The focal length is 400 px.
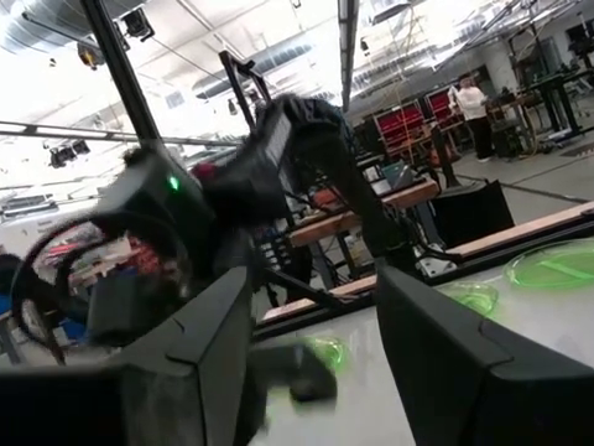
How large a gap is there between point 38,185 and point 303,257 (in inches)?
159.10

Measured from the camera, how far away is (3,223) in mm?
4529

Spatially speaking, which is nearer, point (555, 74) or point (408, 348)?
point (408, 348)

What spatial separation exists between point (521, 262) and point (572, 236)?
98 millimetres

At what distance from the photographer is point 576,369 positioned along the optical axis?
0.060 meters

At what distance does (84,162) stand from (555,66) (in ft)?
19.435

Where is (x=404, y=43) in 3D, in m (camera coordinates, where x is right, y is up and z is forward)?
(1.354, 2.277, 5.158)

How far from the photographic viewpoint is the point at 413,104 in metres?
5.100

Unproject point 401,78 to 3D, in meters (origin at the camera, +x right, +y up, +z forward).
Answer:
(1.334, 1.853, 5.214)

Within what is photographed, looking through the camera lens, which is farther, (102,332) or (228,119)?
(228,119)

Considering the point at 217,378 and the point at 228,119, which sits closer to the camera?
the point at 217,378

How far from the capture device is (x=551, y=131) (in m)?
5.033

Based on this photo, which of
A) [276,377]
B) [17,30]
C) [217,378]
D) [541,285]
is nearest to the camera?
[217,378]

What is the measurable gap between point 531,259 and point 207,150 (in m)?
4.762

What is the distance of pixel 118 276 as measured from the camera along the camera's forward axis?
228mm

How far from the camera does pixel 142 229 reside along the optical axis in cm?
24.2

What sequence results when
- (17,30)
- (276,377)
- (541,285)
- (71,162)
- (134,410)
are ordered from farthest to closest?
1. (71,162)
2. (17,30)
3. (541,285)
4. (276,377)
5. (134,410)

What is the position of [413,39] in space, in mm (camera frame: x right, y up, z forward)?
(1475, 2333, 5146)

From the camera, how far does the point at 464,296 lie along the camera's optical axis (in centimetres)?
63.3

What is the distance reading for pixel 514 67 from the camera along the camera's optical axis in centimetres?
507.2

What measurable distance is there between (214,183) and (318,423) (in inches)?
12.82

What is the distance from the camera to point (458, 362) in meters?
0.068

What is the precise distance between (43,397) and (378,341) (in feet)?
2.005
